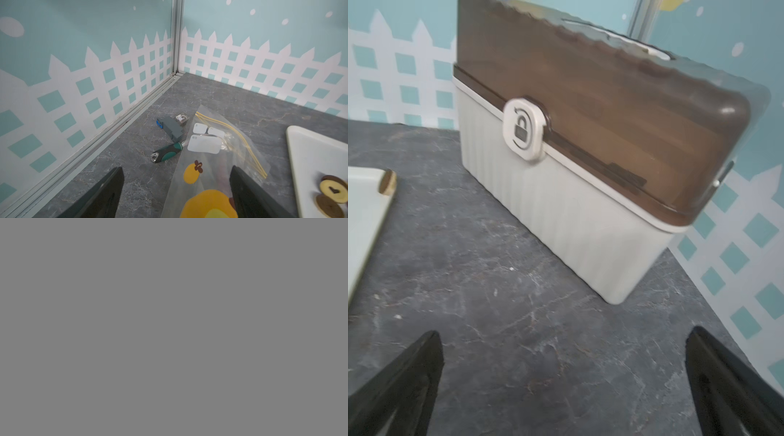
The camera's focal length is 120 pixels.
Of the two, the green-handled screwdriver seen at (165, 154) and the wall rail seen at (117, 128), the one nearest the camera is the green-handled screwdriver.
Between the green-handled screwdriver seen at (165, 154) and the grey block seen at (170, 129), the distance is 53 mm.
In this photo, of the spot at (280, 15) and the grey block seen at (170, 129), the more distant one is the spot at (280, 15).
From the lens, the spot at (105, 153) is about 239 mm away.
The camera's distance to the spot at (202, 120) comes out to 237 mm.
